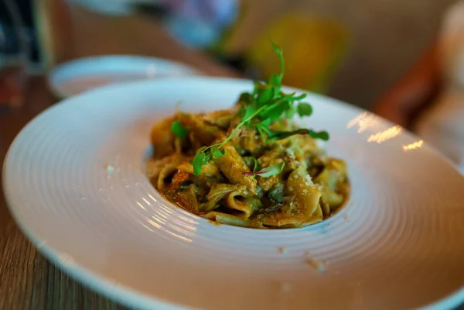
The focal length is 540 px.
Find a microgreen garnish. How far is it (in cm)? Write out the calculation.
Position in the image: (261, 117)
Edges: (192, 162), (305, 94)
Span in the image = √((305 - 192)² + (162 - 94)²) = 132 px
Actual span ≈ 8.5 cm
Distance from the camera = focal length × actual span / span in the image = 540 × 8.5 / 132 = 34.8 cm
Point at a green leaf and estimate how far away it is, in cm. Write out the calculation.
Position in the image: (267, 170)
Edges: (242, 173), (284, 165)
Span in the image = √((284 - 242)² + (173 - 165)²) = 43 px
Actual span ≈ 2.7 cm
Distance from the camera = focal length × actual span / span in the image = 540 × 2.7 / 43 = 33.9 cm
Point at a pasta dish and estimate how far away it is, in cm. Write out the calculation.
Position in the image: (248, 163)
Edges: (154, 150), (346, 173)
Span in the image = √((346 - 154)² + (173 - 150)²) = 193 px
Actual span ≈ 12.2 cm
Distance from the camera = focal length × actual span / span in the image = 540 × 12.2 / 193 = 34.1 cm
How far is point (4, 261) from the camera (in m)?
0.288
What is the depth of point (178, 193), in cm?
32.6
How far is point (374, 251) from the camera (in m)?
0.290
